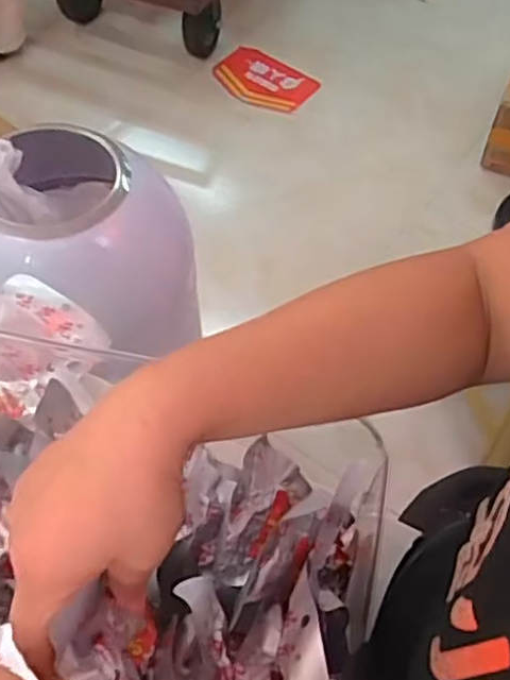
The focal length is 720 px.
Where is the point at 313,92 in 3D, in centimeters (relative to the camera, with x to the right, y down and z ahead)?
(15.7, -61.8, 185.1)

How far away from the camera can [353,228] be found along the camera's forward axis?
5.701 ft

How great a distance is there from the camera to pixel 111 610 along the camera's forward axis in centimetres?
34.9

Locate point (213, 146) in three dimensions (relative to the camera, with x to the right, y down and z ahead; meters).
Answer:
(-0.093, -0.467, 1.808)

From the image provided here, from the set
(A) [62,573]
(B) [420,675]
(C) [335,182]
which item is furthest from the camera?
(C) [335,182]

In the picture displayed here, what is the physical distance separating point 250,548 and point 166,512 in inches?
5.13

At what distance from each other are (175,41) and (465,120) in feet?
2.532

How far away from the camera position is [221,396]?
0.320 metres

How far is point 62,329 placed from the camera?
24.68 inches

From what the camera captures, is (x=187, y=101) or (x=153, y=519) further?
(x=187, y=101)

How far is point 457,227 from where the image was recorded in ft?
5.705

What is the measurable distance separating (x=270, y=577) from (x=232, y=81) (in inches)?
65.63

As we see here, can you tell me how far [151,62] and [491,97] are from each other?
0.881 meters

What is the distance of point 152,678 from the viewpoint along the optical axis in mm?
383

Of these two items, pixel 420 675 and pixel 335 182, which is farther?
pixel 335 182

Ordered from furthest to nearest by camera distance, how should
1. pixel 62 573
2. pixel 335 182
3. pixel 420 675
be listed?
1. pixel 335 182
2. pixel 420 675
3. pixel 62 573

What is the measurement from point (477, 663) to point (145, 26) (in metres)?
1.963

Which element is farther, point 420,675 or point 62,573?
point 420,675

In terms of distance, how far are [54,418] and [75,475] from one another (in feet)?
0.568

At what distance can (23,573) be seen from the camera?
0.309 metres

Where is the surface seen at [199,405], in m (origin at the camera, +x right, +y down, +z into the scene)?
(-0.023, 0.029, 0.316)

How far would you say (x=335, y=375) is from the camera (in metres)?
0.343

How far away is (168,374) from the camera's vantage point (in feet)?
1.038
